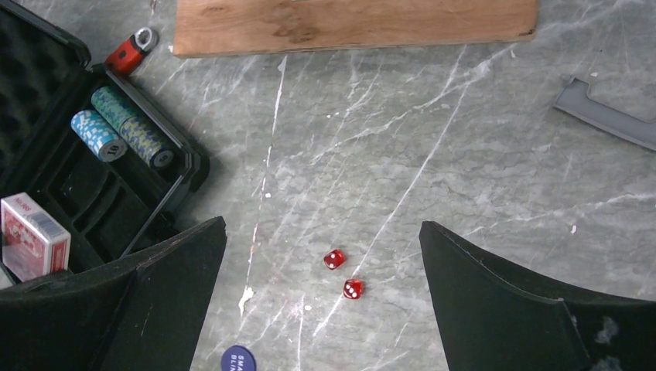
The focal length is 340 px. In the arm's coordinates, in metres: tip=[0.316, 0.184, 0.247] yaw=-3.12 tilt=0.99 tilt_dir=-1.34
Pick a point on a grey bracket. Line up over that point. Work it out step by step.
Grey bracket: pixel (636, 131)
Where the gripper would land: (393, 217)
Offset right in the image ≈ 0.227 m
Offset up in the image ≈ 0.083 m
Image right, in the arm's axes = (cos(yaw), sin(yaw)) = (cos(-3.12), sin(-3.12)) = (-1.000, -0.022)
Image up, in the arm's axes = (-sin(yaw), cos(yaw)) = (0.022, -1.000)
Move = offset right × image right + offset up × image up = 0.227 × (-1.000, -0.022) + 0.083 × (0.022, -1.000) = (-0.225, -0.088) m
Goal = tip + move = (0.316, 0.184) + (-0.225, -0.088) = (0.091, 0.096) m
Length of the move = √((-0.225)² + (-0.088)²) = 0.242 m
Lined up before moving (within 0.02 m)? 0.242 ≥ 0.02, so no
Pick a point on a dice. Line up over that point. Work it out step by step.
Dice: pixel (353, 285)
Where the gripper would land: (393, 217)
Offset right in the image ≈ -0.043 m
Offset up in the image ≈ -0.074 m
Image right, in the arm's axes = (cos(yaw), sin(yaw)) = (cos(-3.12), sin(-3.12)) = (-1.000, -0.022)
Image up, in the arm's axes = (-sin(yaw), cos(yaw)) = (0.022, -1.000)
Move = offset right × image right + offset up × image up = -0.043 × (-1.000, -0.022) + (-0.074) × (0.022, -1.000) = (0.041, 0.075) m
Goal = tip + move = (0.316, 0.184) + (0.041, 0.075) = (0.357, 0.259) m
Length of the move = √(0.041² + 0.075²) = 0.085 m
Lined up before moving (within 0.02 m)? 0.085 ≥ 0.02, so no
